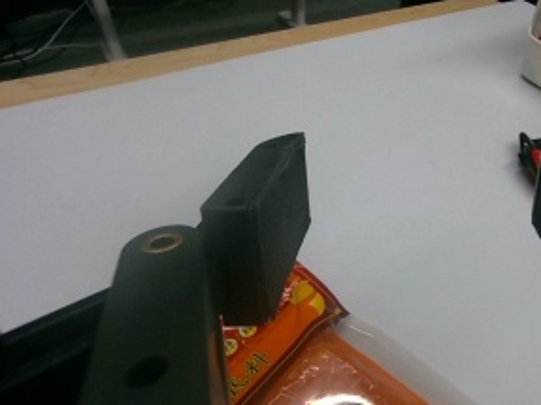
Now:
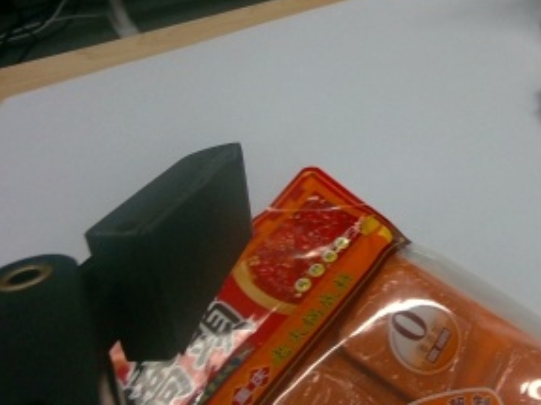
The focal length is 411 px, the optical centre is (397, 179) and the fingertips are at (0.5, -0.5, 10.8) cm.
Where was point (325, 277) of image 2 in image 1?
[237, 357]
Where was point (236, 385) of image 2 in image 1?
out of view
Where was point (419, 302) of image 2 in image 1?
[340, 397]
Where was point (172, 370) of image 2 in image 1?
out of view
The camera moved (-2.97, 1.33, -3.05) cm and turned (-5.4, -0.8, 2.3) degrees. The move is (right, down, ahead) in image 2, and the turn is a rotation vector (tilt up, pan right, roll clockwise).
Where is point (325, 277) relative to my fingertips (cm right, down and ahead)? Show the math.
Same point in image 1: (237, 357)
Lens distortion: small
Without the rotation = (237, 357) rotated by (5.4, 0.8, -2.3) degrees = (255, 318)
Shift in x = 255 - 325 = -70 px
Pixels from centre = 255 - 397 = -142 px
Depth = (focal length * move right - pixels from centre * move ahead) / shift = (411 * (-2.97) - (-142) * (-3.05)) / (-70) = (-1220.67 - 433.1) / (-70) = -1653.77 / (-70) = 23.6 cm
Right of the camera = (x - centre x) * depth / focal length = (325 - 397) * 23.6 / 411 = -4.1 cm
Down from the camera = (y - centre y) * depth / focal length = (277 - 179) * 23.6 / 411 = 5.6 cm
From the fingertips = (right, down, depth) - fingertips = (-4.1, 5.6, 23.6) - (0.5, -0.5, 10.8) = (-4.6, 6.1, 12.8) cm
Between the fingers? no
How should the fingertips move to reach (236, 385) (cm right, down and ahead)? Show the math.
Same point in image 1: out of view, so can't triangulate
Depth: about 18.9 cm
Right of the camera: about -7.5 cm
Down from the camera: about 9.6 cm
From the fingertips = (right, down, depth) - fingertips = (-7.5, 9.6, 18.9) - (0.5, -0.5, 10.8) = (-8.0, 10.1, 8.1) cm
Between the fingers? no
